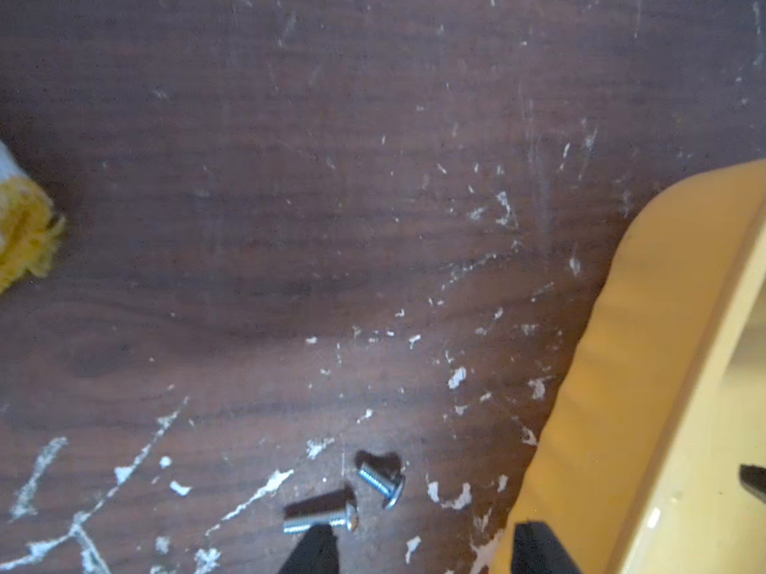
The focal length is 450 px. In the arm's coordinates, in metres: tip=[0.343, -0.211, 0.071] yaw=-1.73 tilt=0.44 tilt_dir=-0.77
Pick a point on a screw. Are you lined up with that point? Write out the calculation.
Screw: at (386, 484)
Where the gripper would land: (374, 431)
Error right in the picture: about 0.003 m
Error up in the picture: about -0.016 m
Picture right, in the arm's axes = (cos(yaw), sin(yaw)) = (cos(-1.73), sin(-1.73)) = (-0.159, -0.987)
Picture up, in the arm's axes = (-sin(yaw), cos(yaw)) = (0.987, -0.159)
Move = error right * picture right + error up * picture up = 0.003 * (-0.159, -0.987) + (-0.016) * (0.987, -0.159) = (-0.016, 0.000) m
New position = tip + move = (0.343, -0.211) + (-0.016, 0.000) = (0.327, -0.211) m
Length of the move = sqrt((-0.016)^2 + 0.000^2) = 0.016 m
Lined up (within 0.02 m)? 0.016 < 0.02, so yes
